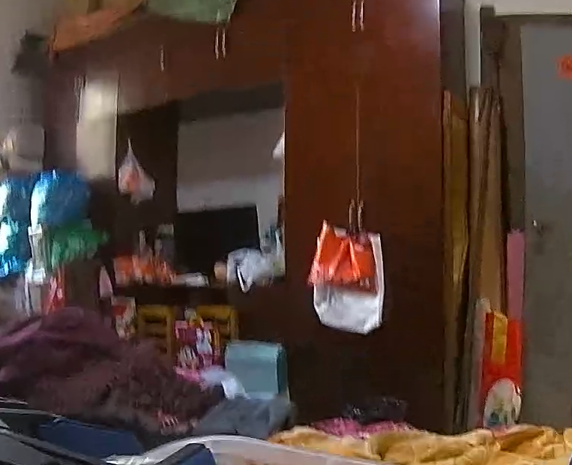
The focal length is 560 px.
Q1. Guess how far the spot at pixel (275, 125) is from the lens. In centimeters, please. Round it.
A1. about 328 cm

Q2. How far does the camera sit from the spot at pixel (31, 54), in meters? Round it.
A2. about 3.83 m

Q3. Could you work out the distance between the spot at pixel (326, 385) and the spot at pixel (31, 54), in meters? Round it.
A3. about 3.28 m

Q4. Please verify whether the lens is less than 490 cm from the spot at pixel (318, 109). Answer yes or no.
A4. yes

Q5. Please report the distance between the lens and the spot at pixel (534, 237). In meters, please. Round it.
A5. about 2.47 m

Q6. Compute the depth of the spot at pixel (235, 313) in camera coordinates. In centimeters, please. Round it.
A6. about 285 cm

